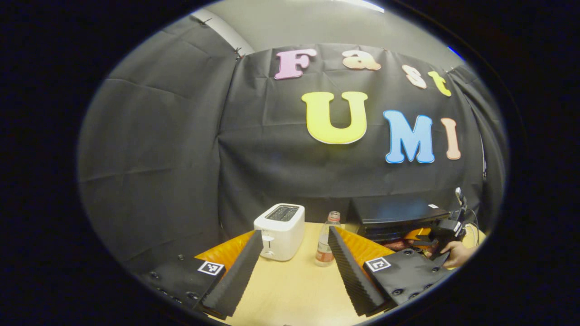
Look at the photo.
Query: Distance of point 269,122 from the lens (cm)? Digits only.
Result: 76.6
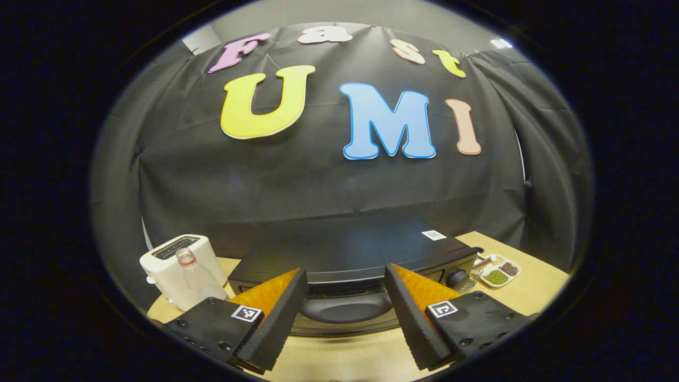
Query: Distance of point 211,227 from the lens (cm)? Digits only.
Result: 48.4
